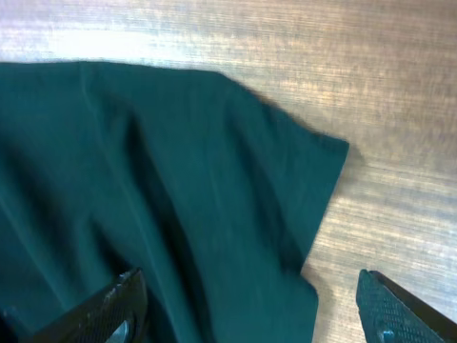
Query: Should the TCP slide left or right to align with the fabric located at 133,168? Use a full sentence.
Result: To line up with the fabric located at 133,168, the gripper must shift left.
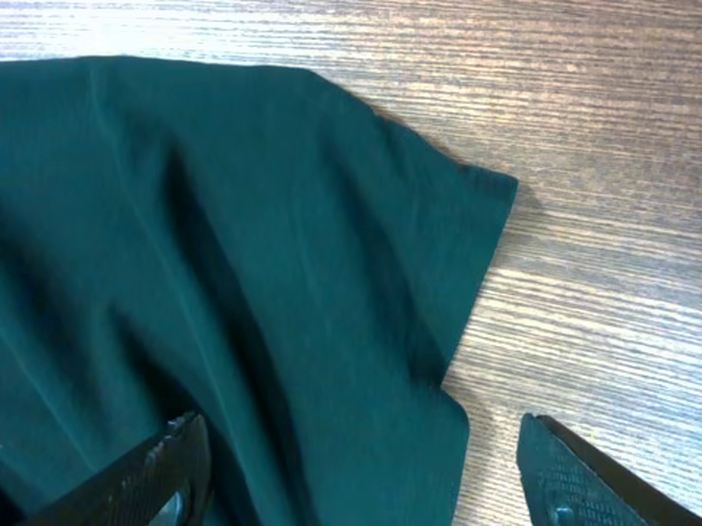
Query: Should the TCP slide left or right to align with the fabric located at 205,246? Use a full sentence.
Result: To line up with the fabric located at 205,246, the gripper must shift left.
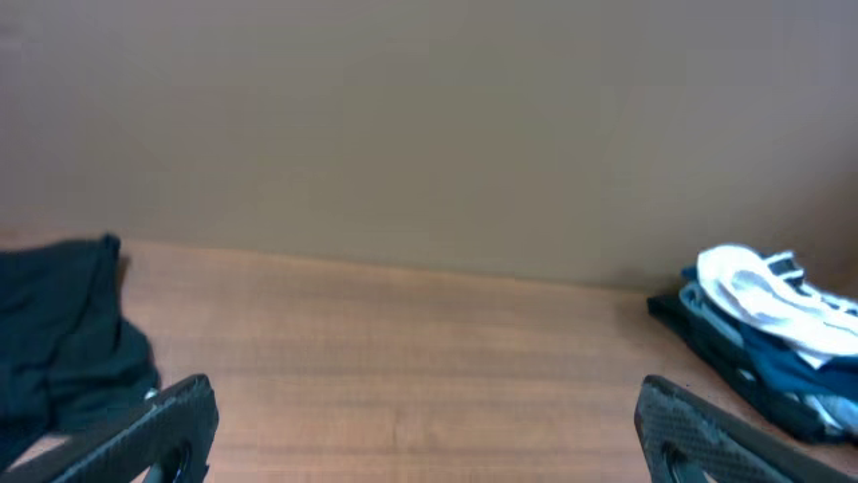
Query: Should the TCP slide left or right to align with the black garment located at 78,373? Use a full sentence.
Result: To line up with the black garment located at 78,373, the gripper must shift left.
